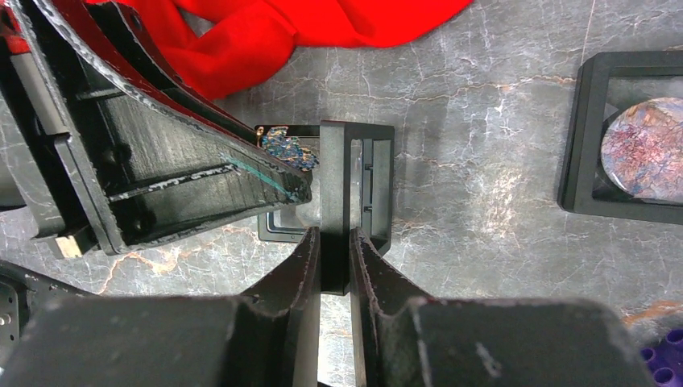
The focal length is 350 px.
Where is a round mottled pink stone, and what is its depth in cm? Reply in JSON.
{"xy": [641, 152], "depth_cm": 14.9}
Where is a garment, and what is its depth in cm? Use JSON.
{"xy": [224, 60], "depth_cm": 19.9}
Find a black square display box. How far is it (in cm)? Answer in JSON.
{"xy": [648, 64], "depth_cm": 14.0}
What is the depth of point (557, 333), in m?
0.032
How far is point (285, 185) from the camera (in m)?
0.156
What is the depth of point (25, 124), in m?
0.121
